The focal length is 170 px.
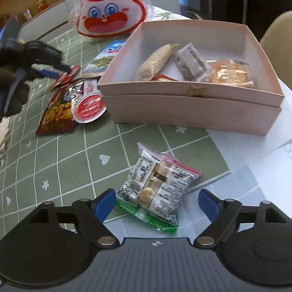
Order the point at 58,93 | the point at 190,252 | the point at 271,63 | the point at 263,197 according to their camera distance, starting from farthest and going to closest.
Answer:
the point at 271,63
the point at 58,93
the point at 263,197
the point at 190,252

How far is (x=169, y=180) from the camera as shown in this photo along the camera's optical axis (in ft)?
0.498

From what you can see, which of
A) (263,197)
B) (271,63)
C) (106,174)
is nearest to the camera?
(263,197)

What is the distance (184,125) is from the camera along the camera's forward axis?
0.651 feet

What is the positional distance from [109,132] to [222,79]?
0.531ft

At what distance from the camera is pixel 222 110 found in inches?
6.22

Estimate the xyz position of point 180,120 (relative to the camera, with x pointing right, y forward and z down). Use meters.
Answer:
(0.040, 0.191, -0.030)

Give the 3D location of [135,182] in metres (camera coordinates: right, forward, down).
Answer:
(-0.010, 0.156, 0.035)

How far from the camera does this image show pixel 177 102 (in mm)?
168

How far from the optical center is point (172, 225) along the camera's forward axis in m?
0.145

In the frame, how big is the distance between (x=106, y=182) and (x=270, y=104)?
0.198m

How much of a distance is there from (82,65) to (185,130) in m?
0.306

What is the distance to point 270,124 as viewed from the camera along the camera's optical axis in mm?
149

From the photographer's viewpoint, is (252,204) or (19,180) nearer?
(252,204)

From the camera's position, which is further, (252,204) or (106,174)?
(106,174)

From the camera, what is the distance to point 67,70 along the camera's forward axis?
29.9 cm

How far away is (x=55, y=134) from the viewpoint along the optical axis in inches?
9.74

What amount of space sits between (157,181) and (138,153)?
0.175ft

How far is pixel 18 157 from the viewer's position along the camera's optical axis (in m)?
0.248

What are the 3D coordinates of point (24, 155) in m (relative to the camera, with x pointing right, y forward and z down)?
(-0.220, 0.245, 0.014)

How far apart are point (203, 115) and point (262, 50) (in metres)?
0.134

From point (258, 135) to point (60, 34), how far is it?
28.26 inches

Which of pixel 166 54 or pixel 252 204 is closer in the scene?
pixel 252 204
